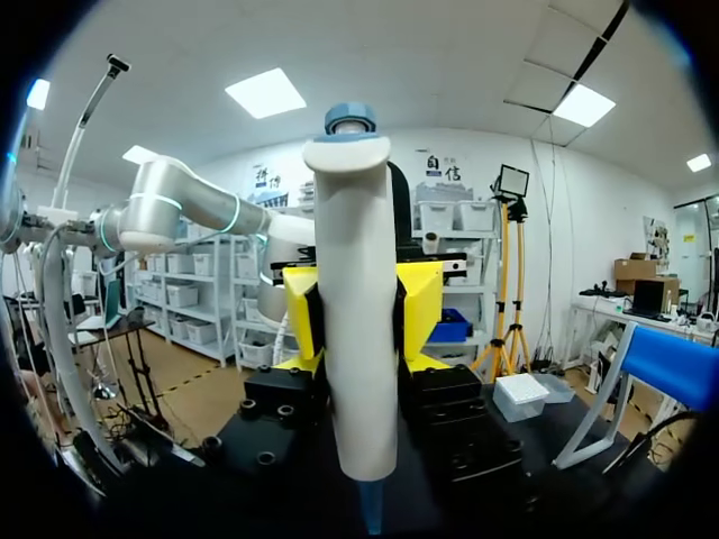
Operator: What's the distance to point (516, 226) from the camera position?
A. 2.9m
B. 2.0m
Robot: B. 2.0m
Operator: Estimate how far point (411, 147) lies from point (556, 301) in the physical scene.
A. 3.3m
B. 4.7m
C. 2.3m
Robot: C. 2.3m
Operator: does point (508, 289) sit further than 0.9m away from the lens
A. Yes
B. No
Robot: A. Yes
